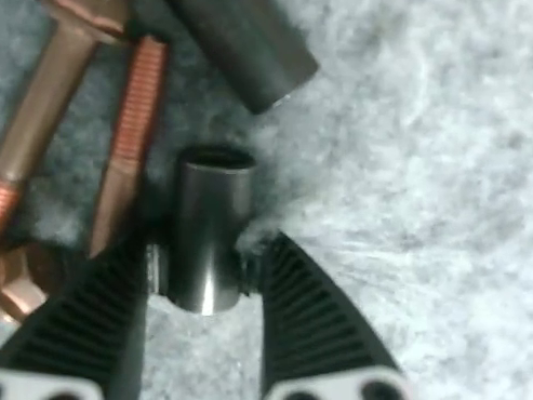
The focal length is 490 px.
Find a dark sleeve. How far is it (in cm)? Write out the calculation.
Pixel: (211, 194)
Endpoints: (196, 312), (219, 146)
Apparent span = √((219 - 196)² + (312 - 146)²) = 168 px
True span ≈ 3.8 cm
Depth = focal length × true span / apparent span = 490 × 3.8 / 168 = 11.1 cm
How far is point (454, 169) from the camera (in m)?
0.118
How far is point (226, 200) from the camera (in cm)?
10.3
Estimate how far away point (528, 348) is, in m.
0.131
